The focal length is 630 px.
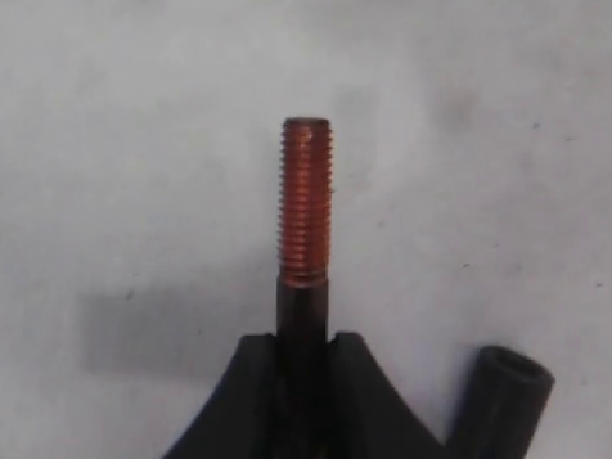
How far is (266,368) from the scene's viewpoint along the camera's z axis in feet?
0.318

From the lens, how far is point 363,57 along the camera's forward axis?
0.141 meters

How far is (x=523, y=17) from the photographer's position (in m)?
0.144

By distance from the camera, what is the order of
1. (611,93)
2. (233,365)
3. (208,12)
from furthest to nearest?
(611,93) → (208,12) → (233,365)

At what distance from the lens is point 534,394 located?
0.497 feet

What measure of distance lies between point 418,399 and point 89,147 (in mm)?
102

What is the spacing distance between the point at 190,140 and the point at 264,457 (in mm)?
73

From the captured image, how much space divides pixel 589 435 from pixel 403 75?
0.113 metres

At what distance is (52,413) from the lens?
0.496 ft

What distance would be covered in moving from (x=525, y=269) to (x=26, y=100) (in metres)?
0.124

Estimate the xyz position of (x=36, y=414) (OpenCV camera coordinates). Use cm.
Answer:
(-6.3, 4.3, 15.0)

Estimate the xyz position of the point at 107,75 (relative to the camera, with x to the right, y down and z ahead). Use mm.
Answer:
(-42, -33, 133)

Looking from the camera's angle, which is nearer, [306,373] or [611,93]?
[306,373]

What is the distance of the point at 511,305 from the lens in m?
0.164

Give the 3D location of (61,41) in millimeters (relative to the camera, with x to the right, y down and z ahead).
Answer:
(-51, -39, 129)

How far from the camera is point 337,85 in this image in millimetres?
141

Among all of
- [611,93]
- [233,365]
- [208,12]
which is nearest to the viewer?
[233,365]

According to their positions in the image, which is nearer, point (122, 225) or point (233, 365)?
point (233, 365)

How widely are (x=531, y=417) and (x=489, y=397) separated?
1.0cm

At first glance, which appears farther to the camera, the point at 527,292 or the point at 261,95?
the point at 527,292

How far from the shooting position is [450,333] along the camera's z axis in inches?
6.43

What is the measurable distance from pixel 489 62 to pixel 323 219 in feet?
0.226

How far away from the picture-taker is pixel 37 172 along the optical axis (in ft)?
0.445
